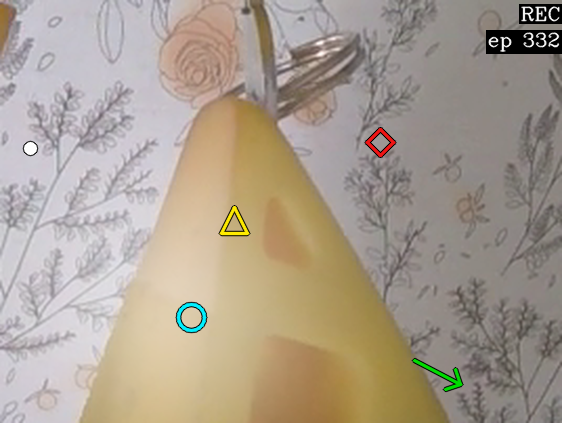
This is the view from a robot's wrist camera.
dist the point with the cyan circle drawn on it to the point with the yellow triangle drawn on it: 0.9 cm
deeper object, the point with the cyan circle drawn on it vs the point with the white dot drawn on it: the point with the white dot drawn on it
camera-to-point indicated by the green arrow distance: 31.2 cm
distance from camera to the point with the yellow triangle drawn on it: 7.1 cm
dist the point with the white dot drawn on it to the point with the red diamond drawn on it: 11.9 cm
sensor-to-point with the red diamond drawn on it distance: 28.6 cm
